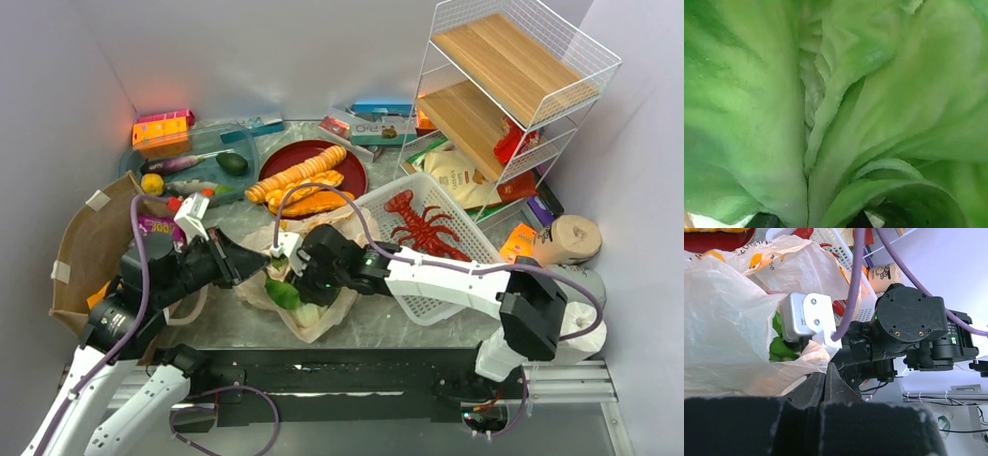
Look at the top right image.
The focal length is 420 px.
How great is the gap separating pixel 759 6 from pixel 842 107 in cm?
3.3

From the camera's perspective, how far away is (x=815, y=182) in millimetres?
108

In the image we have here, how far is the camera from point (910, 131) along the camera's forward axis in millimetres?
108

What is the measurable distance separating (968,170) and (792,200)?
0.056 meters

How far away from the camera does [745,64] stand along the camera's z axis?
0.347ft

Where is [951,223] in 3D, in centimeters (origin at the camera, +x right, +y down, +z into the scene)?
(3.0, 2.9, 10.6)

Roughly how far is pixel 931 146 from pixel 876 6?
40 millimetres

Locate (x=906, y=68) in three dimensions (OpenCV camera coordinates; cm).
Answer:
(1.8, -1.2, 11.0)

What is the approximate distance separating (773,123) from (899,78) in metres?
0.034

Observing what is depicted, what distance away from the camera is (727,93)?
0.346ft

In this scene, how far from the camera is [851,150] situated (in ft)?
0.349

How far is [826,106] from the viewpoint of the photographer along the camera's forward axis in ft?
0.355

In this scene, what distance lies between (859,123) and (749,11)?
0.039 meters

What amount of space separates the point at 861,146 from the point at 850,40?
0.090ft

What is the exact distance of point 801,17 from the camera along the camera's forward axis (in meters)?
0.115

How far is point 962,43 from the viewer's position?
0.109 m

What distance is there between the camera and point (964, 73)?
0.357ft

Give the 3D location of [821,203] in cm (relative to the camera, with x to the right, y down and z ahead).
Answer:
(-0.4, 2.3, 10.7)
